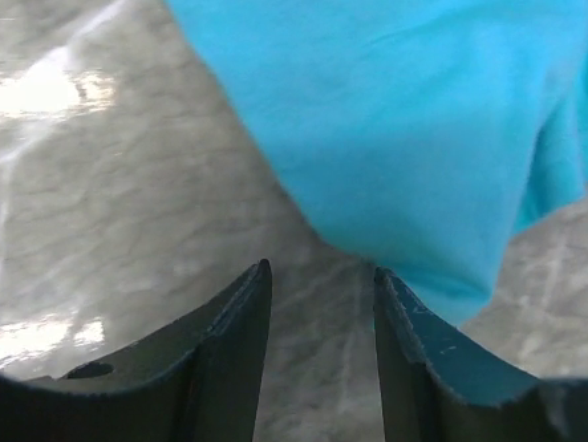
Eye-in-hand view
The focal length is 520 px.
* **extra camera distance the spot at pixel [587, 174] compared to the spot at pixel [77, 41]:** 0.04 m.
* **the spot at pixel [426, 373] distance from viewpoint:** 0.07 m.
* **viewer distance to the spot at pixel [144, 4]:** 0.14 m.
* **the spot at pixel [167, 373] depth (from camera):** 0.07 m.
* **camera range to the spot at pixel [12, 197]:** 0.14 m.
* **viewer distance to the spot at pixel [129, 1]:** 0.14 m.
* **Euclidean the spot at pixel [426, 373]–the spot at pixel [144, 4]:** 0.12 m.
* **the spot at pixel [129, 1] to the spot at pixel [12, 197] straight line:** 0.06 m.
